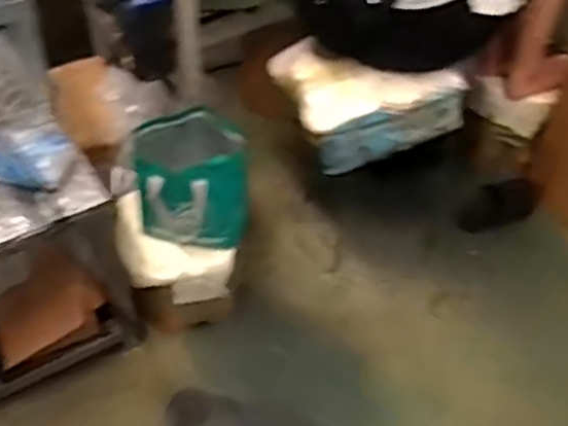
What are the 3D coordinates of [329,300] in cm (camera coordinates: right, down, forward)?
(12.1, 23.2, 199.5)

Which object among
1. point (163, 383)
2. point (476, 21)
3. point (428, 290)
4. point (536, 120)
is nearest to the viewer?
point (476, 21)

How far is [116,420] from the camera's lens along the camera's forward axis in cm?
171.2

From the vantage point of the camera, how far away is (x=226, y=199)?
5.300ft

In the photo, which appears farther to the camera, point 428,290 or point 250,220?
point 250,220

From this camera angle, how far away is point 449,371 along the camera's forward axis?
189.5 cm

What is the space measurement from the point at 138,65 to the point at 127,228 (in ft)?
1.423

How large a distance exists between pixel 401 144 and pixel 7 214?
32.56 inches

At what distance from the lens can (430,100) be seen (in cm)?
159.0

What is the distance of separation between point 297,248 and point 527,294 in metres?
0.618

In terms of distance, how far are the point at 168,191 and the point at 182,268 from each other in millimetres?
200

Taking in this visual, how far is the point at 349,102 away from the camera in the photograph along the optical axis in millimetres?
1607

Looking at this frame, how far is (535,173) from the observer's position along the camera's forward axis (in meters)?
2.240

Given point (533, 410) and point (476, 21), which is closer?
point (476, 21)

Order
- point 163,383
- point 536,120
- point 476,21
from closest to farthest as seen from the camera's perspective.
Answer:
1. point 476,21
2. point 163,383
3. point 536,120

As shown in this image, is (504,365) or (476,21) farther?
(504,365)

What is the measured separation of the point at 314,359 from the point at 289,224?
1.552 feet

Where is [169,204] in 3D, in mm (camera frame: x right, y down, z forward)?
(-241, -18, 1588)

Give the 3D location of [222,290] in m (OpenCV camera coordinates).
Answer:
(-0.145, 0.184, 1.789)

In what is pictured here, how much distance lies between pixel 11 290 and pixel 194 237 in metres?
0.425

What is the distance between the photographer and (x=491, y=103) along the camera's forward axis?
7.223 feet

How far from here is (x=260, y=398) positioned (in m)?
1.798

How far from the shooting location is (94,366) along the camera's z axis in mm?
1792
